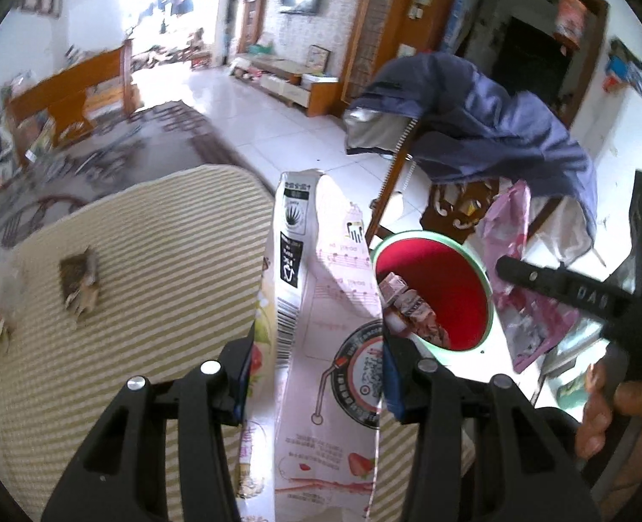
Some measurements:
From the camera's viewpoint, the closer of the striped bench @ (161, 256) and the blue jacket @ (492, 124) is the striped bench.
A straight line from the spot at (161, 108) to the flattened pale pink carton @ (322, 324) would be 0.672 m long.
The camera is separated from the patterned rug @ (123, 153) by 0.348 m.
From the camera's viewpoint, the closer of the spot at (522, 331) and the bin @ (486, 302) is the spot at (522, 331).
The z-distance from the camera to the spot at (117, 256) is 0.228 m.
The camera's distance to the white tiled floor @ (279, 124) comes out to 2.092 m.
